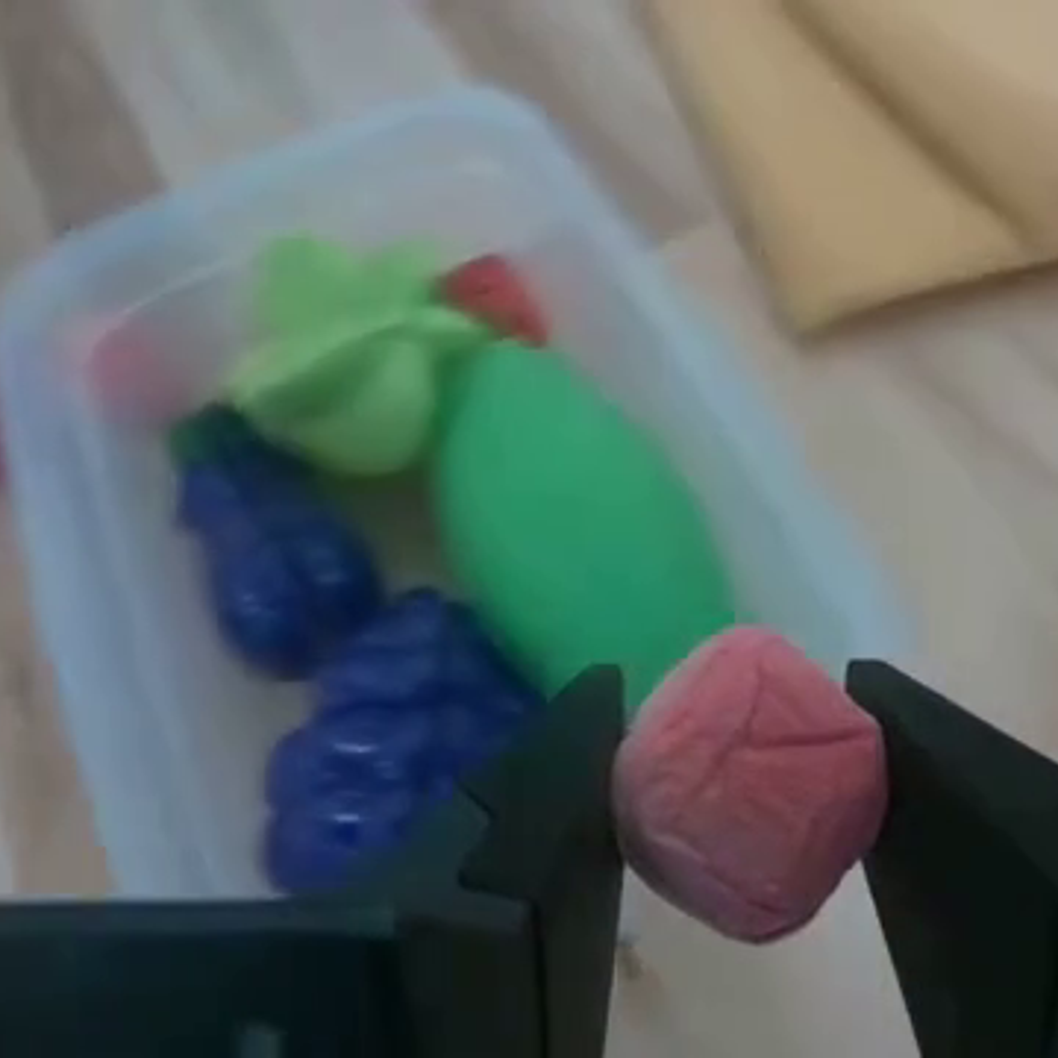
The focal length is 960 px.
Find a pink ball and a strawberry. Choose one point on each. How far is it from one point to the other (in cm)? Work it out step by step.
Pink ball: pixel (747, 762), depth ≈ 8.5 cm
Strawberry: pixel (480, 289), depth ≈ 21.3 cm
Gap in the image plane ≈ 8.8 cm
Depth gap = 21.3 - 8.5 = 12.8 cm
Distance = √(gap in the image plane² + depth gap²) = √(8.8² + 12.8²) = 15.5 cm
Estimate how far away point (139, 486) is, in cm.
19.8
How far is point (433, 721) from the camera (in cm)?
15.3
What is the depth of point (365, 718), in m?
0.155
